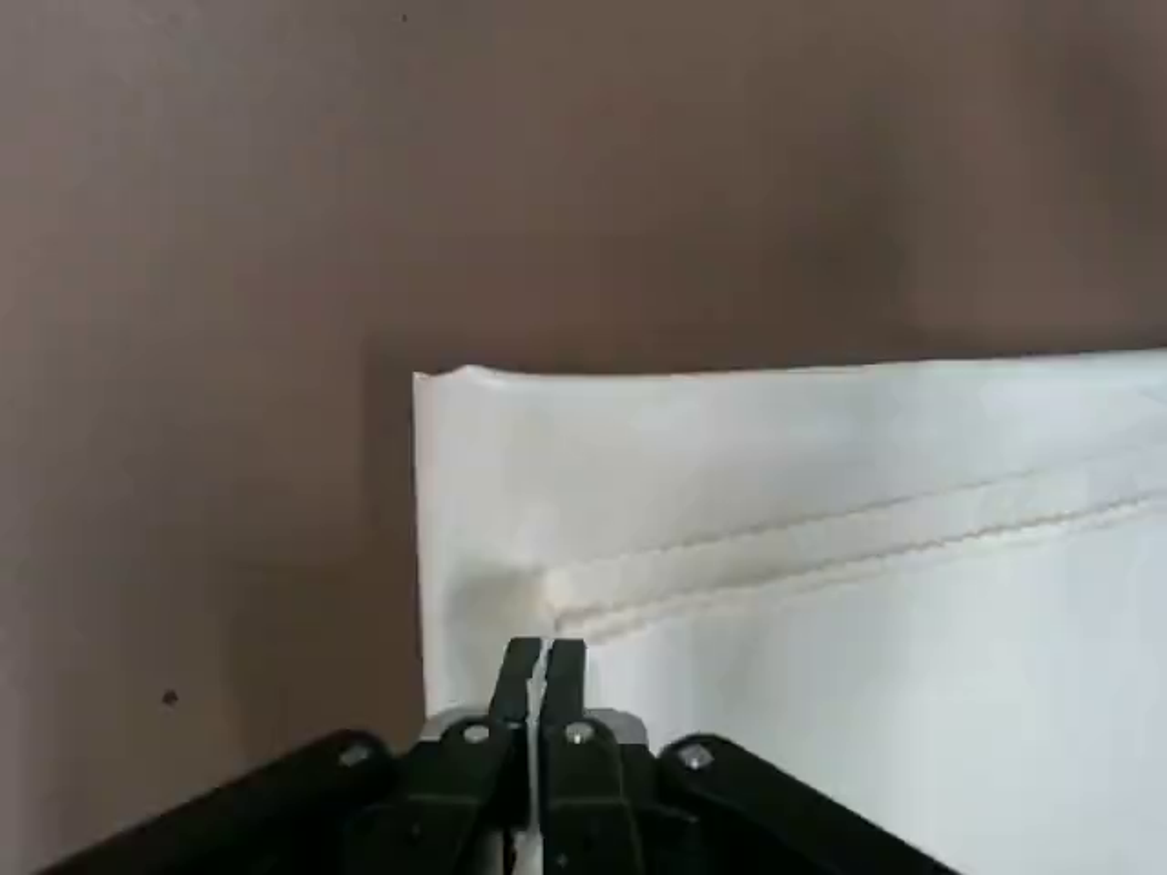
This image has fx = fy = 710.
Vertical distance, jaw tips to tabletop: 3.6 centimetres
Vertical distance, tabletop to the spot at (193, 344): 0.0 centimetres
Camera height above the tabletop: 19.1 centimetres
